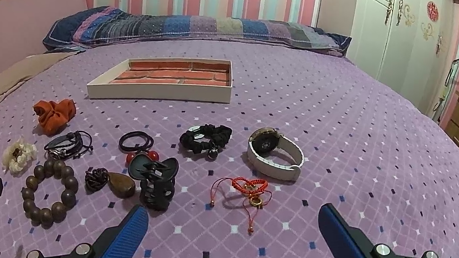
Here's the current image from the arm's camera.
### To give the orange scrunchie more sideways clearance from the white watch, which way should the orange scrunchie be slid in the image, right or left?
Left.

### Taking horizontal pixel position as a number rising toward the right, does the orange scrunchie score higher than the white watch?
No.

